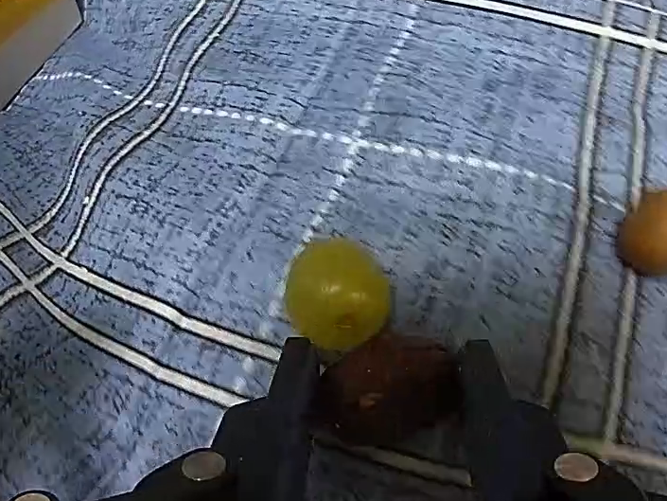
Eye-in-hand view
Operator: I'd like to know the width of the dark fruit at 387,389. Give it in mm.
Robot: Roughly 29 mm
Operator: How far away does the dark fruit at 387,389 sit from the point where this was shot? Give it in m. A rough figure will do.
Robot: Roughly 0.11 m
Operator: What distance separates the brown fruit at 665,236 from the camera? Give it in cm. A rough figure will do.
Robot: Roughly 13 cm
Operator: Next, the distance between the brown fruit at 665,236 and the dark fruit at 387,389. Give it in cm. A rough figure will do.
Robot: Roughly 7 cm
